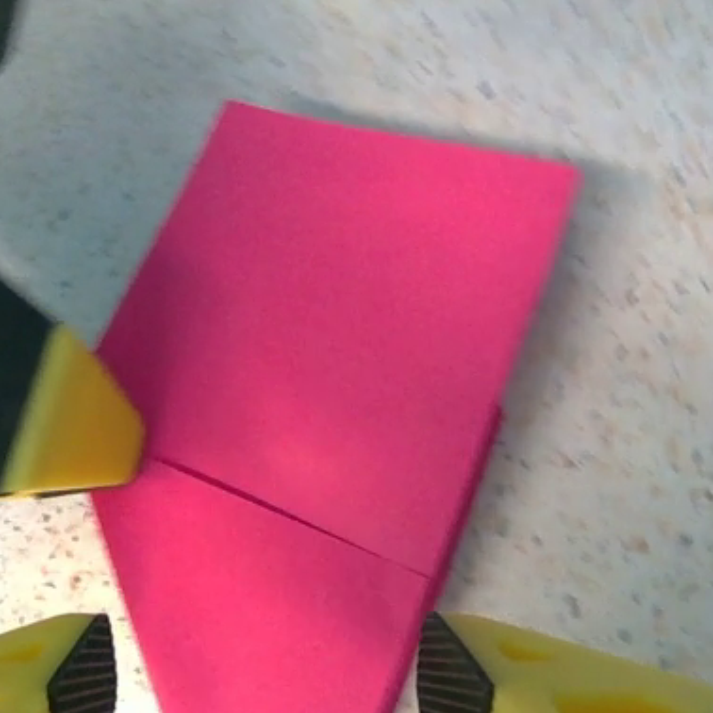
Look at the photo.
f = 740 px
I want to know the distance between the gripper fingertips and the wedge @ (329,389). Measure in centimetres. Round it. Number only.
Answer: 9
